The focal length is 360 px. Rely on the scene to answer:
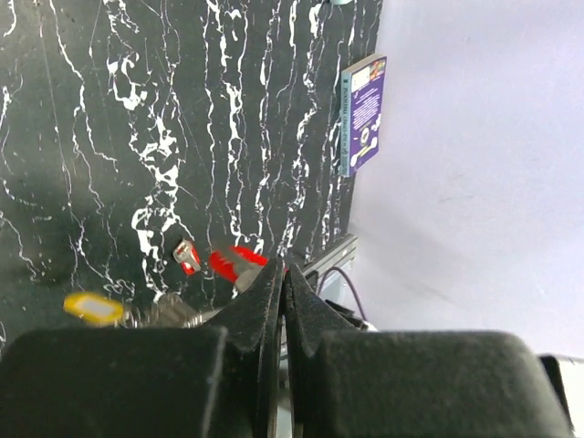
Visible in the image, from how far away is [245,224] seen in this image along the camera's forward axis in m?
0.49

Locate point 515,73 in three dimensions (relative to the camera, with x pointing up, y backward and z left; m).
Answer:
(0.254, -0.608, -0.395)

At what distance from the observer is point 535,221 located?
65.9 centimetres

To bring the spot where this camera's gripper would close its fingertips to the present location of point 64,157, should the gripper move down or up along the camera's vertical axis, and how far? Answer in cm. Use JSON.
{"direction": "up", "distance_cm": 6.8}

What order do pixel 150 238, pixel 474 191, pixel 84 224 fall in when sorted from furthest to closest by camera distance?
pixel 474 191, pixel 150 238, pixel 84 224

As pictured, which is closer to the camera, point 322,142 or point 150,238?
point 150,238

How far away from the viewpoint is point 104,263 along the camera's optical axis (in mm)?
327

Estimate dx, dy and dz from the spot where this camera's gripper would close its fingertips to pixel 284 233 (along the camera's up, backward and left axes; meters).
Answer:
(0.000, -0.440, 0.000)

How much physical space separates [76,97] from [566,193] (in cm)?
74.1

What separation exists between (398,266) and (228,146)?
0.57m

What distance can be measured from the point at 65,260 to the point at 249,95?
10.36 inches

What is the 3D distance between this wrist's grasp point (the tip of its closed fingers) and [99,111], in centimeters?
22.5

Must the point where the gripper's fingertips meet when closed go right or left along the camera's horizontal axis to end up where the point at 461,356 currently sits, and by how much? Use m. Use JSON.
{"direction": "right", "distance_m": 0.017}

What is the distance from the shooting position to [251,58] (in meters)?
0.41

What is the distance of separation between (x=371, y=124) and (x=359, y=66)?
0.14m

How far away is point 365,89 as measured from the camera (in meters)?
0.64

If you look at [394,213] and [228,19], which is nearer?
[228,19]

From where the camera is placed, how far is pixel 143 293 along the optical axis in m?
0.38

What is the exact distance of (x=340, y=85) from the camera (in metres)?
0.60

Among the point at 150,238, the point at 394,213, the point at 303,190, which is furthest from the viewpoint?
the point at 394,213

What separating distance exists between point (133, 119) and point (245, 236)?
234 millimetres

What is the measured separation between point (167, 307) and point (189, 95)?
0.23 metres

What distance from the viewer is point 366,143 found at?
0.72 meters

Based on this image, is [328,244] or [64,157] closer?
[64,157]

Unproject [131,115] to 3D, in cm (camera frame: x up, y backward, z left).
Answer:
(9.2, -30.7, 13.2)

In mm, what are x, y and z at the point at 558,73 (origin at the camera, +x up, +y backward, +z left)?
(242, -577, -446)

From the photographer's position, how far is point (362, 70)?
61.2 centimetres
